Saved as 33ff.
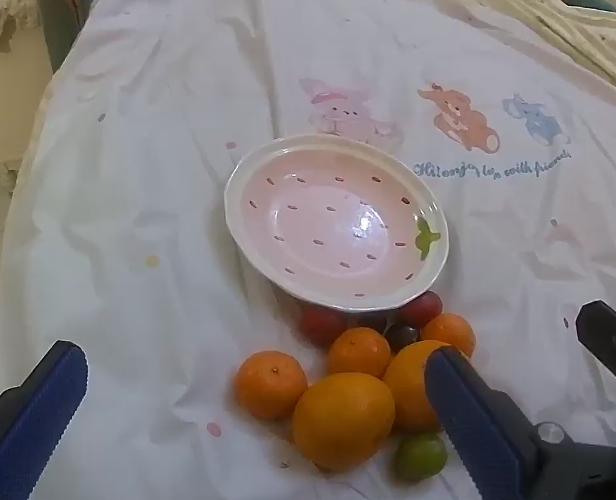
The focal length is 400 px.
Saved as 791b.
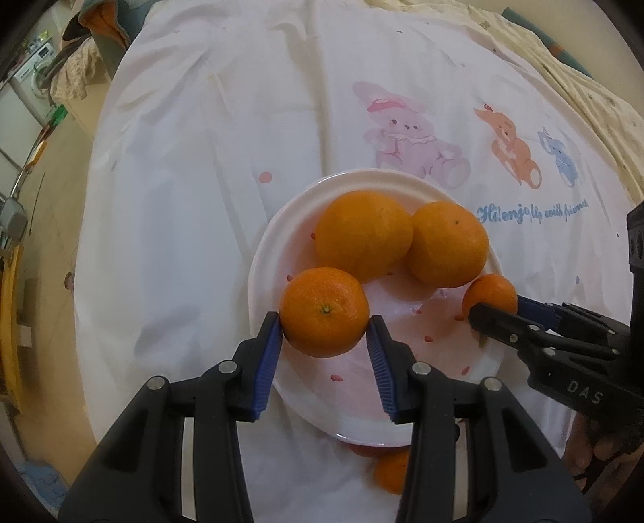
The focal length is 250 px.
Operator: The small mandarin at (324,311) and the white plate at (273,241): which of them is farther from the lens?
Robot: the white plate
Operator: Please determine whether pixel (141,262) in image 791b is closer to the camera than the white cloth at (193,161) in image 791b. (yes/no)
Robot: yes
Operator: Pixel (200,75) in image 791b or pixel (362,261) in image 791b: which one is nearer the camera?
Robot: pixel (362,261) in image 791b
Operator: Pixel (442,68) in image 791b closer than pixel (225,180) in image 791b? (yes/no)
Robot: no
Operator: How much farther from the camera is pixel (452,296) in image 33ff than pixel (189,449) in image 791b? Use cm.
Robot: 22.3 centimeters
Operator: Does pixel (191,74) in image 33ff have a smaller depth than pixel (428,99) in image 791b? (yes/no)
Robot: no
